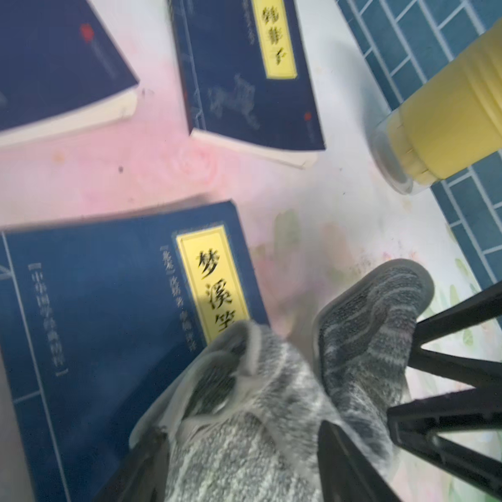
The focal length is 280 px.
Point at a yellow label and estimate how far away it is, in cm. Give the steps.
Pixel: (211, 270)
Edge pixels: (190, 290), (237, 276)
Apparent span = sqrt((237 - 190)**2 + (290 - 276)**2) = 49 px
Actual span ~ 3.0 cm
Distance from the camera = focal length * actual span / apparent span = 280 * 3.0 / 49 = 17.1 cm
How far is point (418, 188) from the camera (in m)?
0.382
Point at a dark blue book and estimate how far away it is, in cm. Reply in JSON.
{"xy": [250, 103], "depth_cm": 24.1}
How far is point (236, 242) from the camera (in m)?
0.180
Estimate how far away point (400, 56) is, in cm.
49.3
